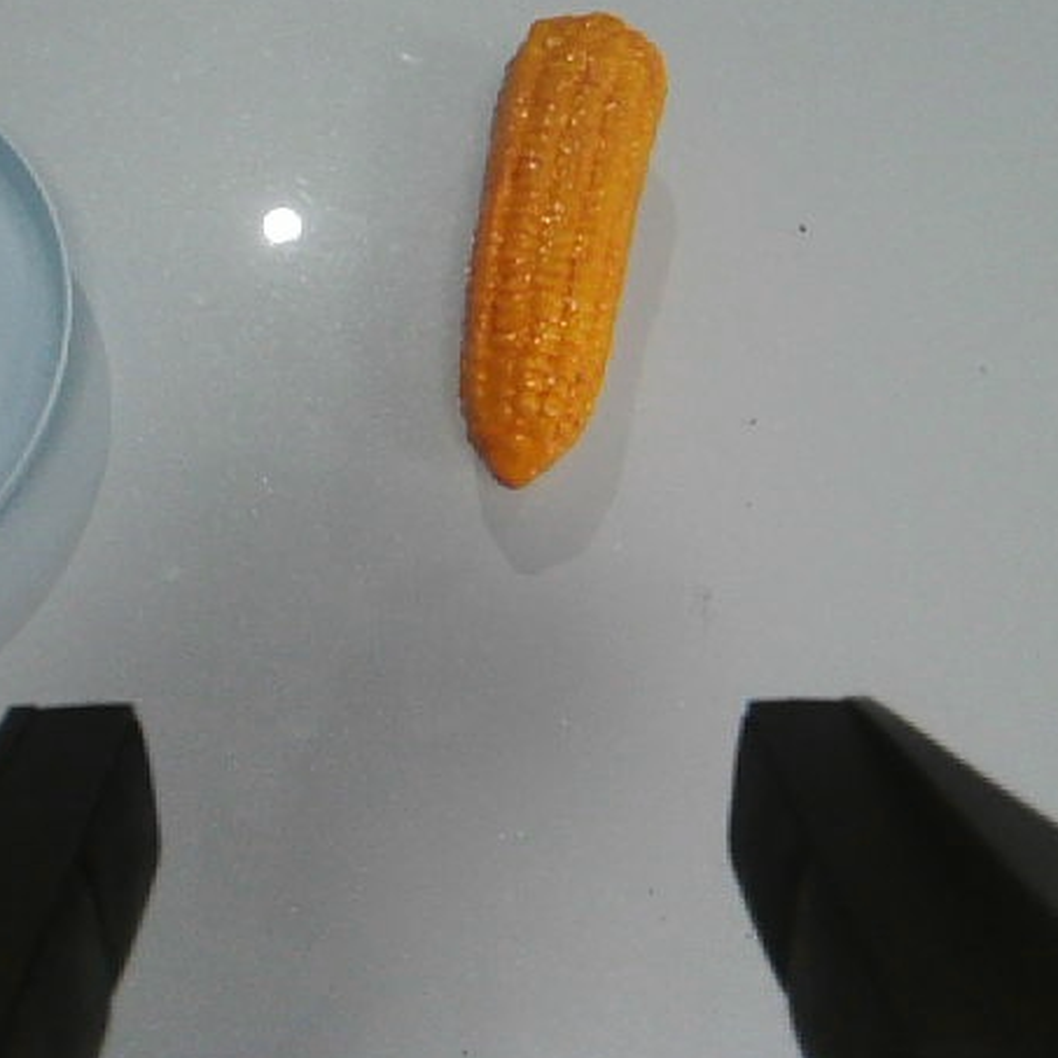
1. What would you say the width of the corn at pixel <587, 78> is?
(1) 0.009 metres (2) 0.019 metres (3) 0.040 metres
(3)
